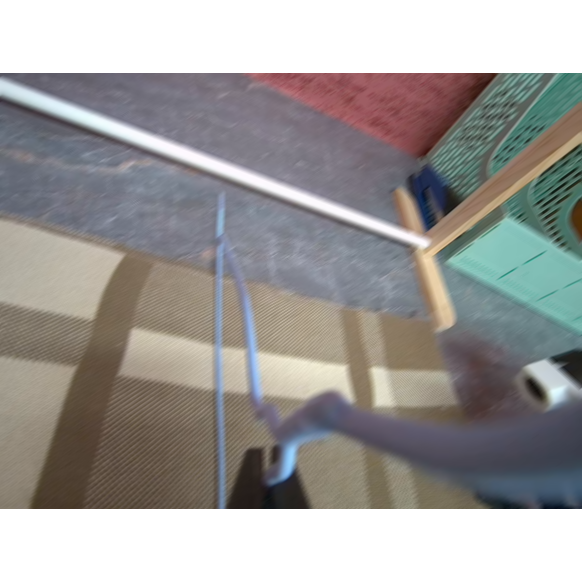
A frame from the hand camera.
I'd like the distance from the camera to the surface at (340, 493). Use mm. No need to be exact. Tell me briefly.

Estimated at 199 millimetres.

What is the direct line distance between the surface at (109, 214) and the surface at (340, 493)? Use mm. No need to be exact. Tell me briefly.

Looks like 266 millimetres.

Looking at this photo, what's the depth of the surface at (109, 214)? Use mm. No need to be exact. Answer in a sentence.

Its depth is about 230 millimetres.

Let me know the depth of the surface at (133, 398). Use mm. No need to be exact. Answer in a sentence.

It's about 166 millimetres away.

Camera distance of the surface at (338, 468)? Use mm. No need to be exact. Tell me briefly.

Depth: 207 millimetres.

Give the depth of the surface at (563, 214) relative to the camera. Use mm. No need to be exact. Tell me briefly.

Depth: 480 millimetres.

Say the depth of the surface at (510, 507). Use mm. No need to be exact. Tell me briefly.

Roughly 206 millimetres.

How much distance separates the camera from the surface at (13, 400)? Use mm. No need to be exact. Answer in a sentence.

I'd say 140 millimetres.

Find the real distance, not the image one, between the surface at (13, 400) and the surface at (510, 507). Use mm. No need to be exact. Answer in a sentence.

My estimate is 313 millimetres.

